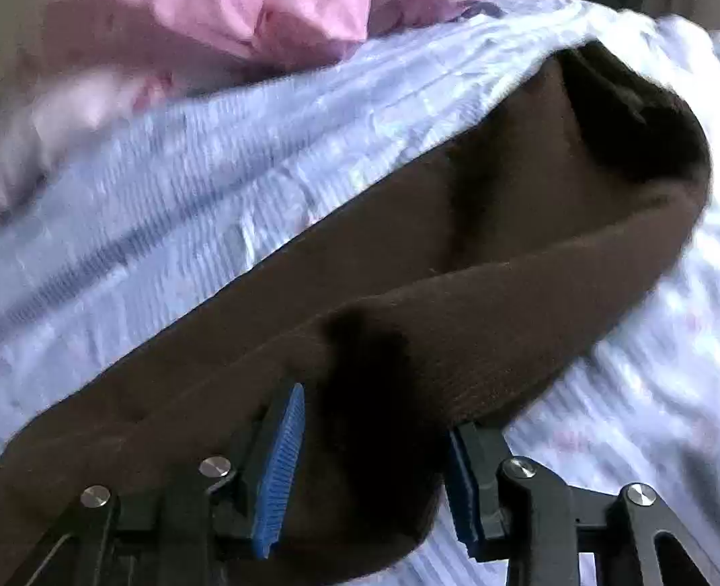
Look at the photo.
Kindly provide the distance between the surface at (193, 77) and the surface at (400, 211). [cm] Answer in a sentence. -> distance from the surface at (193, 77) to the surface at (400, 211) is roughly 45.2 cm
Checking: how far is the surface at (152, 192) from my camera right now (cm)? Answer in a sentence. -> The surface at (152, 192) sits 32.1 cm from the camera.
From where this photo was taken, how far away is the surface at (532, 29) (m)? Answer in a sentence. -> Looking through the camera, the surface at (532, 29) is about 0.444 m away.
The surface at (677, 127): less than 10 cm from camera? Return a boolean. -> false
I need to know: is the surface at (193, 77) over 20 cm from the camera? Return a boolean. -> true
